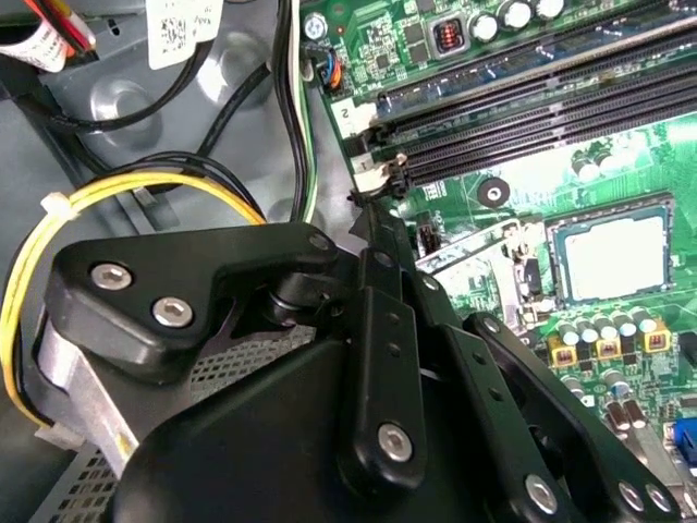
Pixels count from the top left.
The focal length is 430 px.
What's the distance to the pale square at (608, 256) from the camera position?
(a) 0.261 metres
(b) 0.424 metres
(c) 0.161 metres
c
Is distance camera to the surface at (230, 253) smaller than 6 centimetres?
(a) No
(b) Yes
a
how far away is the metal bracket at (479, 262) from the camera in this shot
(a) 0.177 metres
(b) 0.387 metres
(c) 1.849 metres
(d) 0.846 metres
a
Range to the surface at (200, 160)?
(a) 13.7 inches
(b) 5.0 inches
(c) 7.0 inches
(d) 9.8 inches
b
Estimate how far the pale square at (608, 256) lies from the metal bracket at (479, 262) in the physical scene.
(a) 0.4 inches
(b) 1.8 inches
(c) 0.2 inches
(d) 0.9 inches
b
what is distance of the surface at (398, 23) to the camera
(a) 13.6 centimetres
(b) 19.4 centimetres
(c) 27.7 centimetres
a
